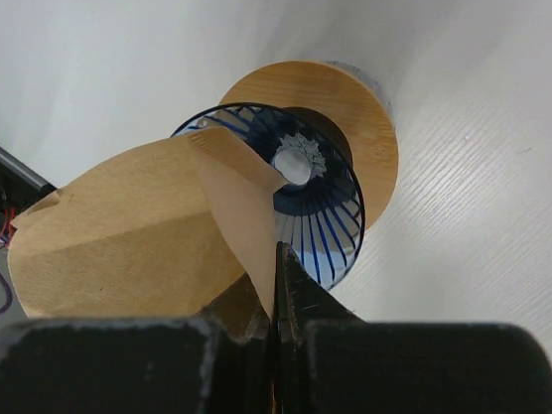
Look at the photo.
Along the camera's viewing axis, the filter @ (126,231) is 11 centimeters out.
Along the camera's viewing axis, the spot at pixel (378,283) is 37 centimeters out.
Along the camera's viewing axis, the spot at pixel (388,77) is 30 centimeters out.
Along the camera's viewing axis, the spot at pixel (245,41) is 32 centimeters out.
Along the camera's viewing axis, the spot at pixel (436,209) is 33 centimeters out.
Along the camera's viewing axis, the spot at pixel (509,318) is 34 centimeters out.
